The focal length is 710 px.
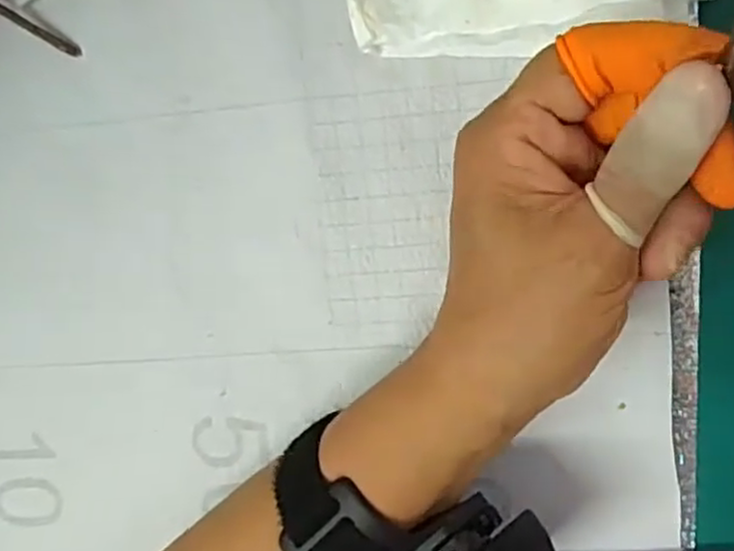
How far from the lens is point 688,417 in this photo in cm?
25.5

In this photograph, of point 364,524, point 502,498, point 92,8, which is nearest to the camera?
point 364,524

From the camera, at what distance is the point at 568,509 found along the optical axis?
27.4cm

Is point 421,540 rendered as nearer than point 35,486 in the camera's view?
Yes

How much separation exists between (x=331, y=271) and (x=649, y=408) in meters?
0.137

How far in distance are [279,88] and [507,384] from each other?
157 millimetres

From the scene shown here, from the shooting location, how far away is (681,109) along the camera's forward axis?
15.8 cm

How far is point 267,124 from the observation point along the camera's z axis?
29.2 cm

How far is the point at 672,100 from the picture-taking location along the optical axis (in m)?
0.159

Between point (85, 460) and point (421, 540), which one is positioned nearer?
point (421, 540)

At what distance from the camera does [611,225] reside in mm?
168

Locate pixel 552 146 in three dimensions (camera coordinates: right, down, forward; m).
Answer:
(0.051, -0.035, 0.185)

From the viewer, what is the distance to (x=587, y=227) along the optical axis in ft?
0.562

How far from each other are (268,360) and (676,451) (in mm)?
169

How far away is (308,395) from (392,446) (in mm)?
87

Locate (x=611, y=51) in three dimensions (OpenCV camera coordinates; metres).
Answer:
(0.064, -0.058, 0.173)

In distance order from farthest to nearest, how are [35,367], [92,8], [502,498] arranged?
[35,367] → [92,8] → [502,498]

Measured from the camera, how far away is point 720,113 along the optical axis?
0.158 m

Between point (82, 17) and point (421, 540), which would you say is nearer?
point (421, 540)

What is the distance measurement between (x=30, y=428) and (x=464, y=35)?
0.836ft

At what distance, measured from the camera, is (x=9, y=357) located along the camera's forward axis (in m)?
0.354

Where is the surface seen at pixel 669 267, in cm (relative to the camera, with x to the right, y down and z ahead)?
(8.3, -0.2, 18.0)

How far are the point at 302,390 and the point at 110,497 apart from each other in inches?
3.98
